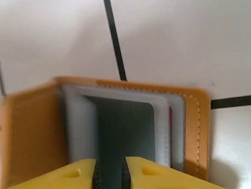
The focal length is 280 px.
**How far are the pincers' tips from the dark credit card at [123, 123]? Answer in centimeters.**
The dark credit card at [123, 123] lies roughly 4.5 cm from the fingertips.

